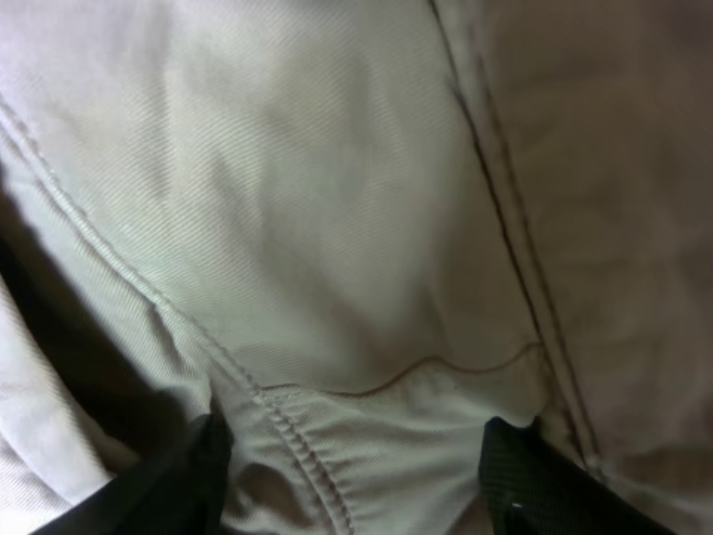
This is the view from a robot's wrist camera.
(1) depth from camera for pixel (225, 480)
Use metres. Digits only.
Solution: 0.095
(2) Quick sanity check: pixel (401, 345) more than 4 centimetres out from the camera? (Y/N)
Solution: Y
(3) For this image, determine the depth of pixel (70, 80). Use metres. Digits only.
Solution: 0.082
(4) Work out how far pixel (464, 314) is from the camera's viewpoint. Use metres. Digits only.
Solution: 0.091
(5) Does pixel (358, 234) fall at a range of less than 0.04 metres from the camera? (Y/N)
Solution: N
